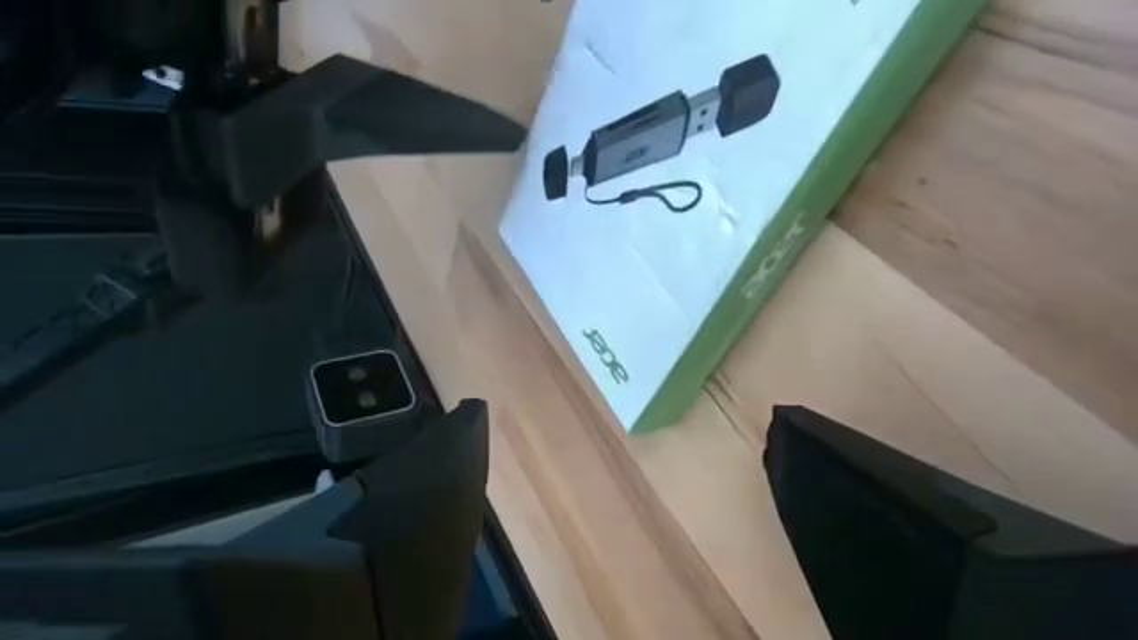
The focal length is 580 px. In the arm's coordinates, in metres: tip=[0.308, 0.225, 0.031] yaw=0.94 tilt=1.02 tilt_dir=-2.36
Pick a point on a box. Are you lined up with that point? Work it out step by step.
Box: at (724, 104)
Going straight down, the gripper lands at: (767, 388)
Gap right in the picture ≈ -0.004 m
Gap up in the picture ≈ 0.059 m
Picture right, in the arm's axes = (cos(yaw), sin(yaw)) = (cos(0.94), sin(0.94)) = (0.590, 0.808)
Picture up, in the arm's axes = (-sin(yaw), cos(yaw)) = (-0.808, 0.590)
Move = gap right × picture right + gap up × picture up = -0.004 × (0.590, 0.808) + 0.059 × (-0.808, 0.590) = (-0.050, 0.032) m
New position = tip + move = (0.308, 0.225) + (-0.050, 0.032) = (0.258, 0.257) m
Length of the move = √((-0.050)² + 0.032²) = 0.059 m
Lined up (within 0.02 m)? 0.059 ≥ 0.02, so no
